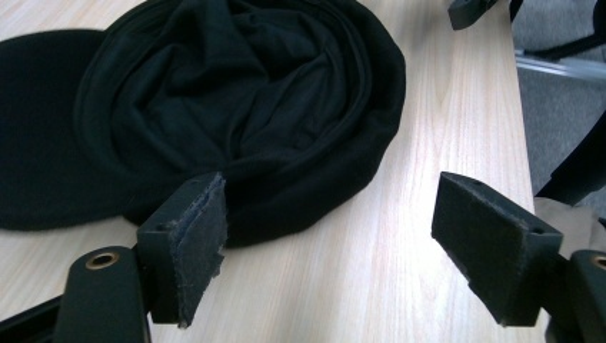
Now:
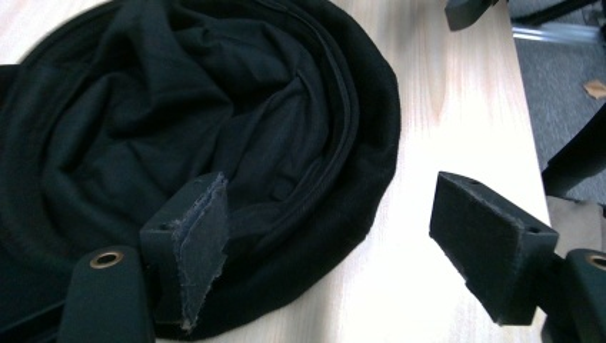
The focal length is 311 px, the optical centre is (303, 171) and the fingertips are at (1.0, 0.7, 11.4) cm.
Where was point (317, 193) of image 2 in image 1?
[333, 137]
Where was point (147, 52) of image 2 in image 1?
[208, 24]
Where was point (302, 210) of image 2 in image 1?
[320, 148]
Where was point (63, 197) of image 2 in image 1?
[133, 128]
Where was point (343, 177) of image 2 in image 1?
[355, 130]
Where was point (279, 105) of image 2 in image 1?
[307, 73]
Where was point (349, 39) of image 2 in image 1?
[368, 29]
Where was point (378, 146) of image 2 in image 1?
[385, 108]
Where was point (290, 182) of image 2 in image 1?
[311, 137]
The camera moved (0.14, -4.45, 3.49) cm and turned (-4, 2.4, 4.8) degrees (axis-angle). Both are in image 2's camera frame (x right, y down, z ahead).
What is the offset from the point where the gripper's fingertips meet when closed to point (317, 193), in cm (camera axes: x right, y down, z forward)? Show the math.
In image 1: (333, 137)
Lens distortion: small
With the camera's turn undone = (333, 137) rotated by (4, -2.4, -4.8) degrees = (316, 113)
Disparity in y = 113 - 193 = -80 px
Pixels from centre = 113 - 171 = -58 px
Depth = (focal length * move down - pixels from centre * move ahead) / disparity = (311 * (-4.45) - (-58) * 3.49) / (-80) = (-1383.95 - (-202.42)) / (-80) = -1181.53 / (-80) = 14.8 cm
Right of the camera = (x - centre x) * depth / focal length = (317 - 303) * 14.8 / 311 = 0.7 cm
Down from the camera = (y - centre y) * depth / focal length = (193 - 171) * 14.8 / 311 = 1.0 cm
Offset = (right, down, depth) - fingertips = (0.7, 1.0, 14.8) - (1.0, 0.7, 11.4) = (-0.3, 0.3, 3.4) cm
If I closed now, would that point be between the fingertips? no
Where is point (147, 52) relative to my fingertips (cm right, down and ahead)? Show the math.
In image 1: (208, 24)
Lens distortion: small
With the camera's turn undone = (208, 24) rotated by (4, -2.4, -4.8) degrees = (176, 4)
Disparity in y = 4 - 52 = -48 px
Pixels from centre = 4 - 171 = -167 px
Depth = (focal length * move down - pixels from centre * move ahead) / disparity = (311 * (-4.45) - (-167) * 3.49) / (-48) = (-1383.95 - (-582.83)) / (-48) = -801.12 / (-48) = 16.7 cm
Right of the camera = (x - centre x) * depth / focal length = (147 - 303) * 16.7 / 311 = -8.4 cm
Down from the camera = (y - centre y) * depth / focal length = (52 - 171) * 16.7 / 311 = -6.4 cm
Offset = (right, down, depth) - fingertips = (-8.4, -6.4, 16.7) - (1.0, 0.7, 11.4) = (-9.4, -7.1, 5.3) cm
If I closed now, would that point be between the fingertips? no
